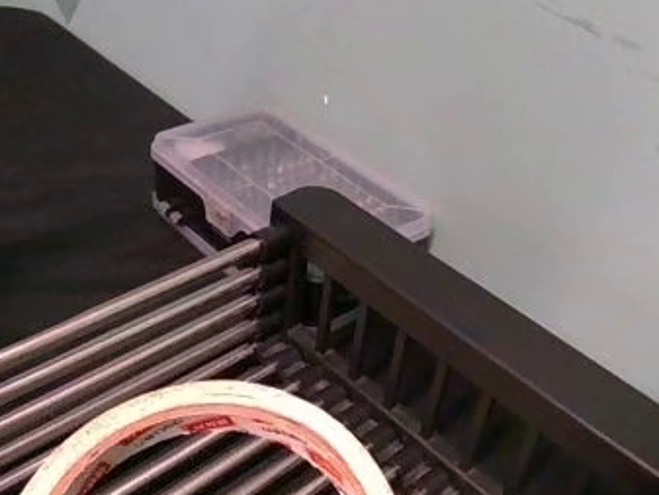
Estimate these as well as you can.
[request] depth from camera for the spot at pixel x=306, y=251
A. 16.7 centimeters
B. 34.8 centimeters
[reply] B
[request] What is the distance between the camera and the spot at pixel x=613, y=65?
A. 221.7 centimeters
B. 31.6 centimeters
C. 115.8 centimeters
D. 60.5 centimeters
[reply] B
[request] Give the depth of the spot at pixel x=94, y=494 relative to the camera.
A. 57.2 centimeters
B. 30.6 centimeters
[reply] B
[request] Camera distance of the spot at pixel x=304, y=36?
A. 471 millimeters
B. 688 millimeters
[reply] A
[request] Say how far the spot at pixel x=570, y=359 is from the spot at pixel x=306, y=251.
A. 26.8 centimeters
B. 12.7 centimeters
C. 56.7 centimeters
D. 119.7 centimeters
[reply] B
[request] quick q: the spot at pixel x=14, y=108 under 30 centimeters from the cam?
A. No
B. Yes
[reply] A
